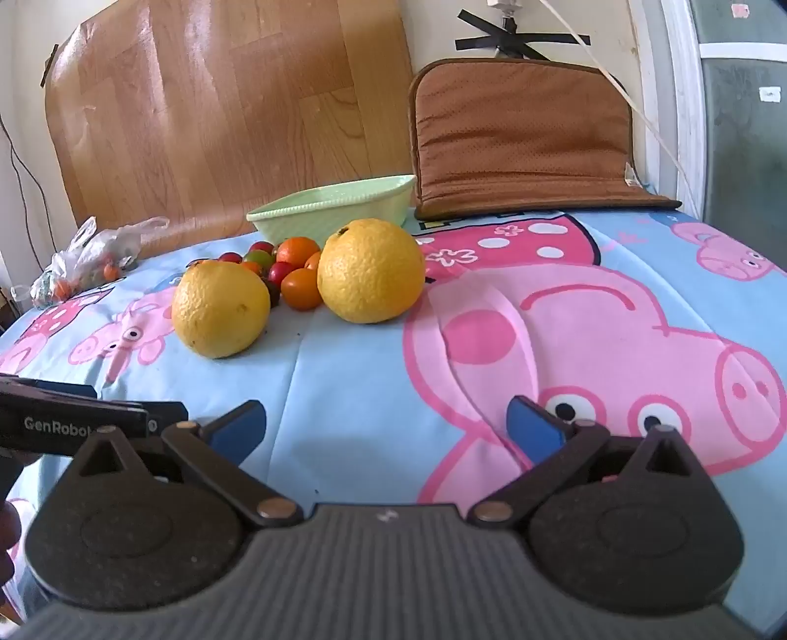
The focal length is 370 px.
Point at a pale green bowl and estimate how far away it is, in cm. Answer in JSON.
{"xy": [318, 212], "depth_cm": 33.5}
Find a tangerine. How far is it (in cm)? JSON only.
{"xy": [299, 287], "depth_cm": 25.1}
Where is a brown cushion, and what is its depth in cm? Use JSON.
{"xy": [504, 134], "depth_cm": 48.3}
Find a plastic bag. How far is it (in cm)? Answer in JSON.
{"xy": [94, 261], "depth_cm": 46.9}
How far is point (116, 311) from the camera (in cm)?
33.7
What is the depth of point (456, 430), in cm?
14.7
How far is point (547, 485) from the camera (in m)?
0.06
